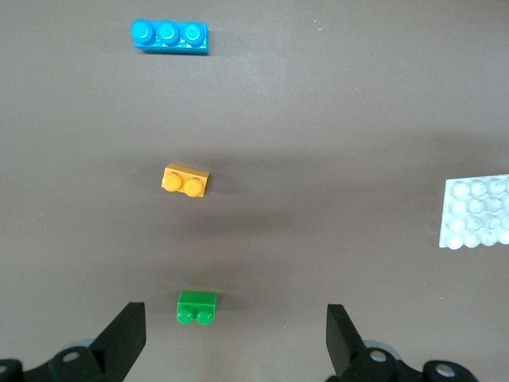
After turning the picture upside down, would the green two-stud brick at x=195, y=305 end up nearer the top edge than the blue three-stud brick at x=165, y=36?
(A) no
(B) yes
B
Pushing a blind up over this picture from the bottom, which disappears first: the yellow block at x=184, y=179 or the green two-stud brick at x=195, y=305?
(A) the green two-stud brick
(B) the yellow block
A
